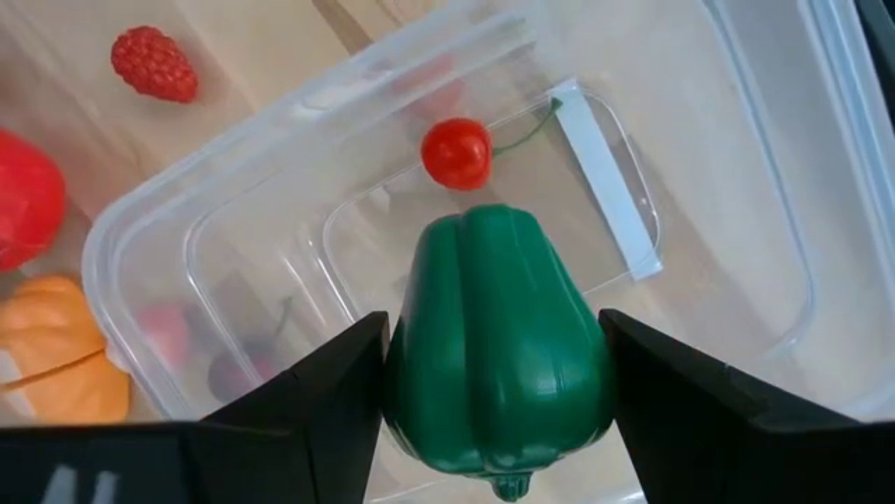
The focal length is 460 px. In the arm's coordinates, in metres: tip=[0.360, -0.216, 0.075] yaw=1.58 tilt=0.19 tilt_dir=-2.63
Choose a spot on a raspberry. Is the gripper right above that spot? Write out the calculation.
Raspberry: pixel (154, 63)
Going straight down, the gripper lands at: (500, 329)
Error right in the picture: about -0.125 m
Error up in the picture: about 0.074 m
Picture right, in the arm's axes = (cos(yaw), sin(yaw)) = (cos(1.58), sin(1.58)) = (-0.009, 1.000)
Picture up, in the arm's axes = (-sin(yaw), cos(yaw)) = (-1.000, -0.009)
Move = error right * picture right + error up * picture up = -0.125 * (-0.009, 1.000) + 0.074 * (-1.000, -0.009) = (-0.073, -0.126) m
Target = tip + move = (0.360, -0.216) + (-0.073, -0.126) = (0.287, -0.342) m
Length of the move = sqrt((-0.073)^2 + (-0.126)^2) = 0.146 m
Lined up (within 0.02 m)? 0.146 >= 0.02, so no
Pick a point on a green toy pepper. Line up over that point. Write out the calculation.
Green toy pepper: pixel (498, 356)
Going straight down, the gripper lands at: (500, 329)
Error right in the picture: about -0.001 m
Error up in the picture: about 0.006 m, after correcting for the viewing angle (in raw pixels, the point is below the landing spot)
Picture right, in the arm's axes = (cos(yaw), sin(yaw)) = (cos(1.58), sin(1.58)) = (-0.009, 1.000)
Picture up, in the arm's axes = (-sin(yaw), cos(yaw)) = (-1.000, -0.009)
Move = error right * picture right + error up * picture up = -0.001 * (-0.009, 1.000) + 0.006 * (-1.000, -0.009) = (-0.006, -0.001) m
Target = tip + move = (0.360, -0.216) + (-0.006, -0.001) = (0.354, -0.217) m
Length of the move = sqrt((-0.006)^2 + (-0.001)^2) = 0.006 m
Lined up already (within 0.02 m)? 0.006 < 0.02, so yes
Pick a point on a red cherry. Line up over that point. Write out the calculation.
Red cherry: pixel (457, 151)
Going straight down, the gripper lands at: (500, 329)
Error right in the picture: about -0.016 m
Error up in the picture: about 0.043 m
Picture right, in the arm's axes = (cos(yaw), sin(yaw)) = (cos(1.58), sin(1.58)) = (-0.009, 1.000)
Picture up, in the arm's axes = (-sin(yaw), cos(yaw)) = (-1.000, -0.009)
Move = error right * picture right + error up * picture up = -0.016 * (-0.009, 1.000) + 0.043 * (-1.000, -0.009) = (-0.043, -0.016) m
Target = tip + move = (0.360, -0.216) + (-0.043, -0.016) = (0.317, -0.232) m
Length of the move = sqrt((-0.043)^2 + (-0.016)^2) = 0.046 m
Lined up already (within 0.02 m)? 0.046 >= 0.02, so no
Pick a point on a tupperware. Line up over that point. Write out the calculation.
Tupperware: pixel (727, 210)
Going straight down, the gripper lands at: (500, 329)
Error right in the picture: about 0.090 m
Error up in the picture: about 0.021 m
Picture right, in the arm's axes = (cos(yaw), sin(yaw)) = (cos(1.58), sin(1.58)) = (-0.009, 1.000)
Picture up, in the arm's axes = (-sin(yaw), cos(yaw)) = (-1.000, -0.009)
Move = error right * picture right + error up * picture up = 0.090 * (-0.009, 1.000) + 0.021 * (-1.000, -0.009) = (-0.022, 0.090) m
Target = tip + move = (0.360, -0.216) + (-0.022, 0.090) = (0.338, -0.126) m
Length of the move = sqrt((-0.022)^2 + 0.090^2) = 0.093 m
Lined up already (within 0.02 m)? 0.093 >= 0.02, so no
